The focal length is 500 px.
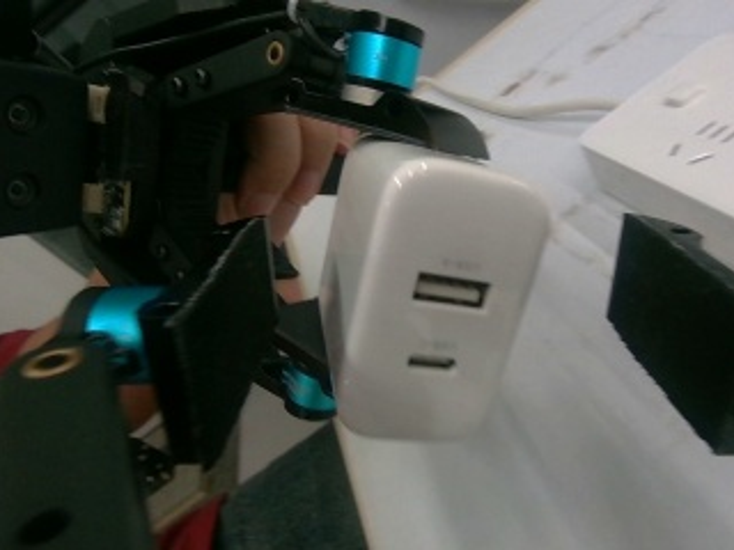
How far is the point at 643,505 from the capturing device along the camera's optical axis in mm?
142

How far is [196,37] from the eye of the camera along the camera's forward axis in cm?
13.4

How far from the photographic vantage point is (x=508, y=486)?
0.17 m

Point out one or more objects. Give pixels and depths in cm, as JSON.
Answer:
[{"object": "charger", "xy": [434, 299], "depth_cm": 8.5}]

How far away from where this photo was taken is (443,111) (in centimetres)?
10.1

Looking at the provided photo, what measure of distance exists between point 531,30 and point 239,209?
0.40 metres

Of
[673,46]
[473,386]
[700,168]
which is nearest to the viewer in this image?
[473,386]

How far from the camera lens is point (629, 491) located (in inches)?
5.78

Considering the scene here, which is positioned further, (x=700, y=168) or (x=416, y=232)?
(x=700, y=168)

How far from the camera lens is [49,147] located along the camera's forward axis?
5.58 inches

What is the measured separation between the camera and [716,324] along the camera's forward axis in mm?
77

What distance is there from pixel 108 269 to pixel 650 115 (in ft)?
0.74

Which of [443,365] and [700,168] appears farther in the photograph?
[700,168]

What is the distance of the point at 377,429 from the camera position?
0.301ft

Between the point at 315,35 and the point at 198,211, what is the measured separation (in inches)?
2.80

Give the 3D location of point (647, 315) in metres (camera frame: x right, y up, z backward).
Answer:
(0.057, -0.008, -0.097)

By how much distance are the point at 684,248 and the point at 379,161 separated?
0.189ft

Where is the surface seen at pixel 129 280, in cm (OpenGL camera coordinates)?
(-7.2, -0.2, -15.8)
